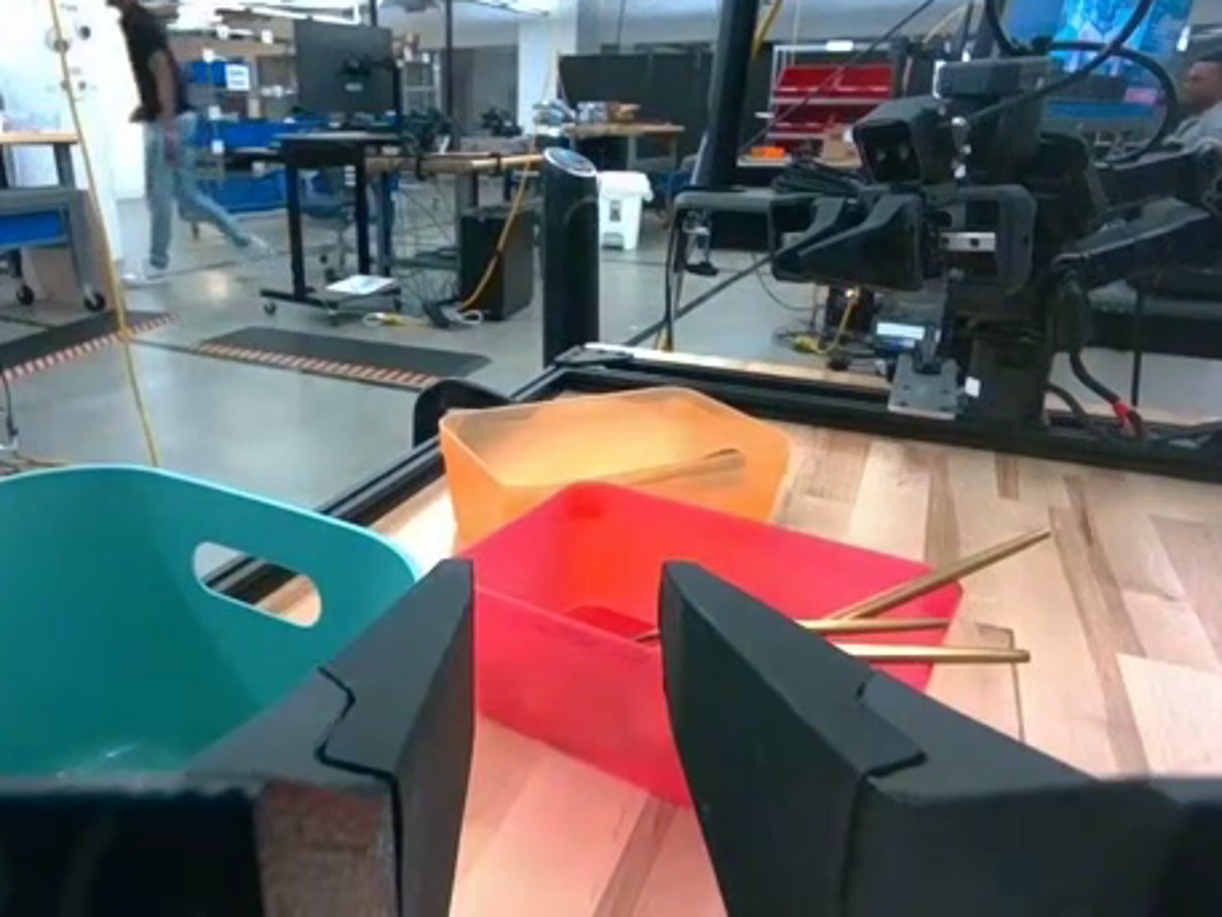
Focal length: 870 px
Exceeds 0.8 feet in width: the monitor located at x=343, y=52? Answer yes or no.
yes
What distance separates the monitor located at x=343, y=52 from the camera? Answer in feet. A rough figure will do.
approximately 15 feet
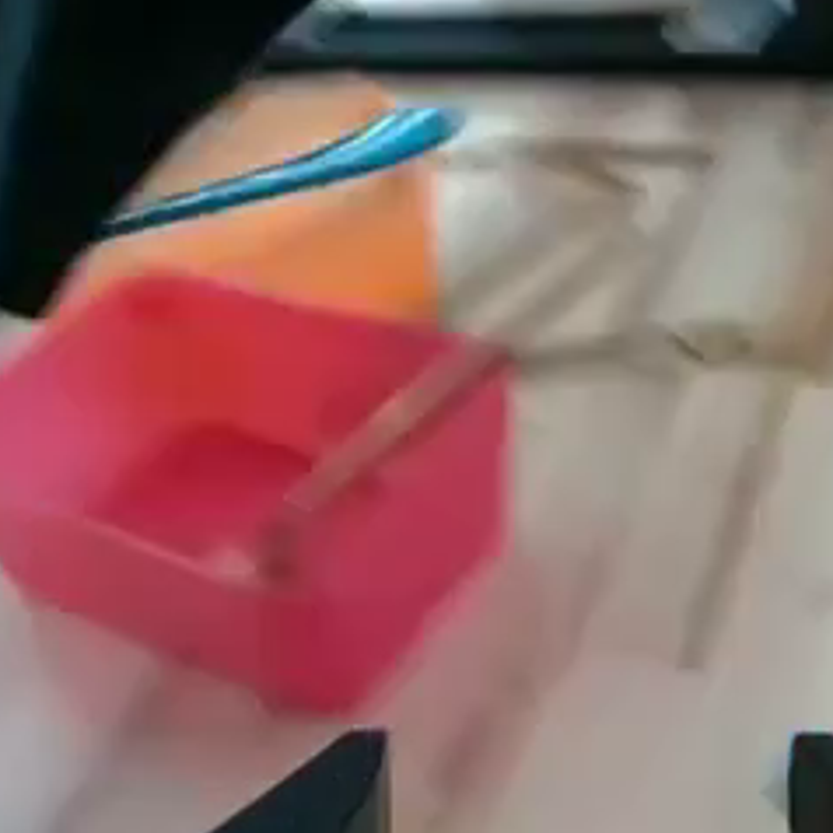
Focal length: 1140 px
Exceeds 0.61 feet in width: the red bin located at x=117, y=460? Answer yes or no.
no
